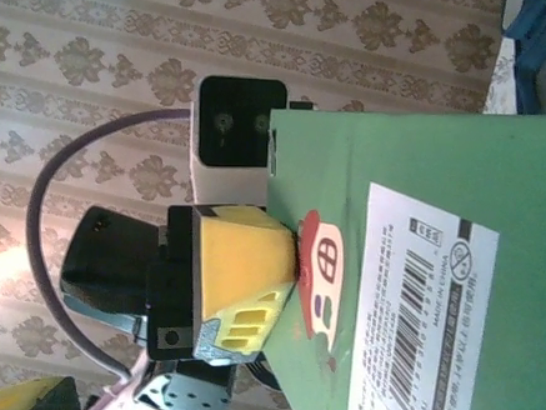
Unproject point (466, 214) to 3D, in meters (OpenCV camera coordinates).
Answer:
(0.027, 0.001, 0.069)

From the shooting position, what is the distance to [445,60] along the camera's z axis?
2.319 ft

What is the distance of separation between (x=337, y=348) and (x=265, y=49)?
25.28 inches

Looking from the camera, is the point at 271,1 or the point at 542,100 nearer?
the point at 542,100

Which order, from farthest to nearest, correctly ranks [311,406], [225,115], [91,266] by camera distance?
[91,266]
[225,115]
[311,406]

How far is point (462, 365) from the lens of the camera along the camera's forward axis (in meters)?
0.070

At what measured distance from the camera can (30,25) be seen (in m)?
0.689

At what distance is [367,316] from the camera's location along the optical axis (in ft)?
0.324

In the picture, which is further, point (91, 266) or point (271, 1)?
point (271, 1)

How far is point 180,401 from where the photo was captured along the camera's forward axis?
0.323m

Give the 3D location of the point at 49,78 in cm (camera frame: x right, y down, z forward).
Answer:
(-32.3, -18.3, 70.0)

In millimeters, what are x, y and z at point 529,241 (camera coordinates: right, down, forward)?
(31, 4, 58)

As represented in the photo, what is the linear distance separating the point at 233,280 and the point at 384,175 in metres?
0.071

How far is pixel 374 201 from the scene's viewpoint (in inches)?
3.80

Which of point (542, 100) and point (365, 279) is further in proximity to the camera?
point (542, 100)

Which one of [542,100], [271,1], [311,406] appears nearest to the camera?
[311,406]

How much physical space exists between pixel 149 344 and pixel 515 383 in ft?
0.570

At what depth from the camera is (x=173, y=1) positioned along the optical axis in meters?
0.690

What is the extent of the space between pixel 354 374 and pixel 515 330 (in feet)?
0.162

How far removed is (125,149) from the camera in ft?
2.353

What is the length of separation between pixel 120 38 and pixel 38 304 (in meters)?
0.421

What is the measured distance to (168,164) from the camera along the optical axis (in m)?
0.721

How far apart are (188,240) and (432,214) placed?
148mm
